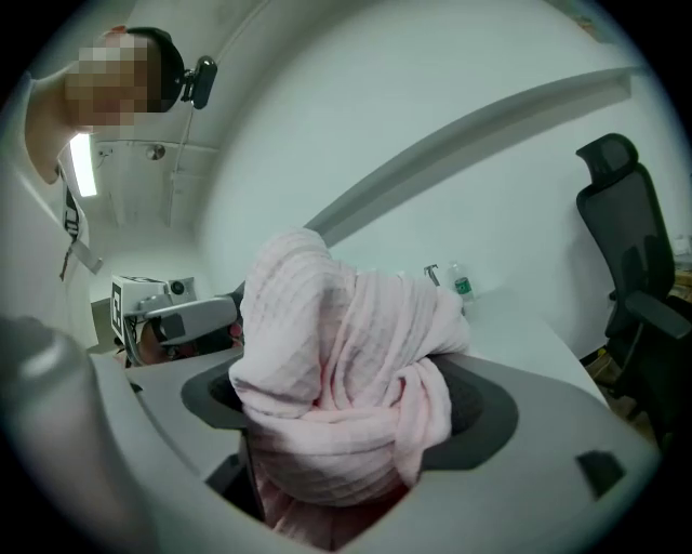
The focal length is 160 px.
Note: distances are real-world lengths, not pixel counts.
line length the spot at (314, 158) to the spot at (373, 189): 37.2 centimeters
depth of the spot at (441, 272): 72.0 centimeters
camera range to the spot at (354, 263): 96.8 centimeters
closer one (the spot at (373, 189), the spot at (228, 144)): The spot at (373, 189)
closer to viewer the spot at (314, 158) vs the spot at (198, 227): The spot at (314, 158)
